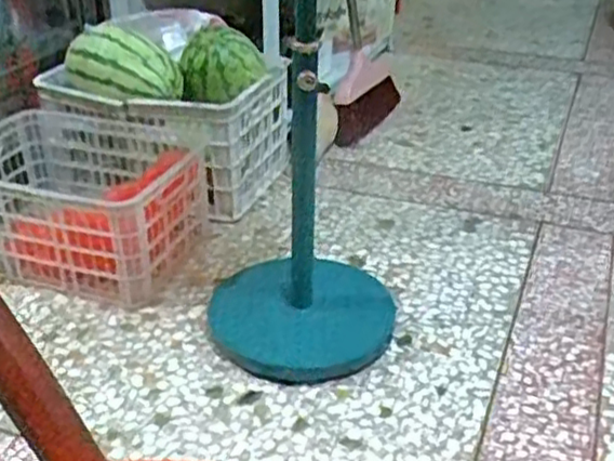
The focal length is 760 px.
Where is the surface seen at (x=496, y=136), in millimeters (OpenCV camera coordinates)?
(535, -264, 2146)

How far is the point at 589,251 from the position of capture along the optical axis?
5.207 ft

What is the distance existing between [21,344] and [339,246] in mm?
1132

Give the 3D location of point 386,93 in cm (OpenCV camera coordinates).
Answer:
(22.7, -39.2, 217.6)

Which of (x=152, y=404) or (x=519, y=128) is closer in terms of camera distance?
(x=152, y=404)

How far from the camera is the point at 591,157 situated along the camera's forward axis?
2.045 m

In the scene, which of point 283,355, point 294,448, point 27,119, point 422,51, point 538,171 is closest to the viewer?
point 294,448

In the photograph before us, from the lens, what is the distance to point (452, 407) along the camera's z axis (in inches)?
46.11

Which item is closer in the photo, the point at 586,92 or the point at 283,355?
the point at 283,355

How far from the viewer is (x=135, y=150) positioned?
1.643 metres

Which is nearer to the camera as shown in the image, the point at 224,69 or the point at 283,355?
the point at 283,355

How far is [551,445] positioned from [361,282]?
45.1 cm

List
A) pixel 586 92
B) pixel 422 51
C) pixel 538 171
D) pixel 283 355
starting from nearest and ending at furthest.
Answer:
pixel 283 355 < pixel 538 171 < pixel 586 92 < pixel 422 51

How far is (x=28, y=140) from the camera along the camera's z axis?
1701 millimetres

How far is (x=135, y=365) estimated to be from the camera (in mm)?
1259

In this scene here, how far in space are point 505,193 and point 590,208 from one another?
19.5cm

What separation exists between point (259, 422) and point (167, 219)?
0.476m

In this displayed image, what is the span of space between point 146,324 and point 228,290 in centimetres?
15.6

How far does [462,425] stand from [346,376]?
0.200 metres

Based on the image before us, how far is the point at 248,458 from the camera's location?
1.077m

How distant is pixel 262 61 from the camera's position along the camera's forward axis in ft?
5.654

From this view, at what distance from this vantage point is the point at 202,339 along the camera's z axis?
132.1 centimetres

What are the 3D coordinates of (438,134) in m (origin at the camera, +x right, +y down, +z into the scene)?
(0.371, -0.270, 2.146)
